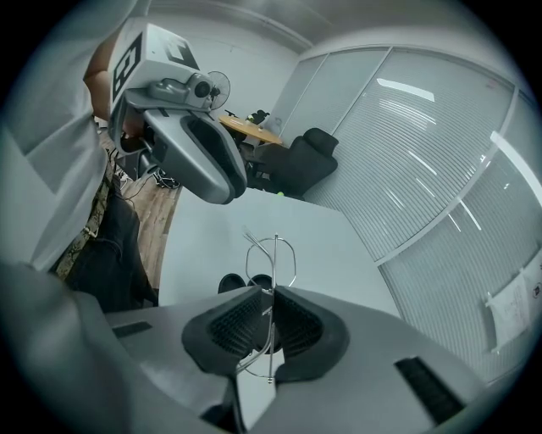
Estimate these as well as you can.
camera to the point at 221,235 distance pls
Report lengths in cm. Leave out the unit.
33.3

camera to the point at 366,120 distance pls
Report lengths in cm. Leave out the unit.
70.4

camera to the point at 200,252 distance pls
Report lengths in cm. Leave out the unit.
27.7

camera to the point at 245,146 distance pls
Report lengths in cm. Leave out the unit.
266.1

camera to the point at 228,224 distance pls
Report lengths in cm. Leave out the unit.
36.7

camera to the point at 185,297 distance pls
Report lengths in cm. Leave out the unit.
20.0

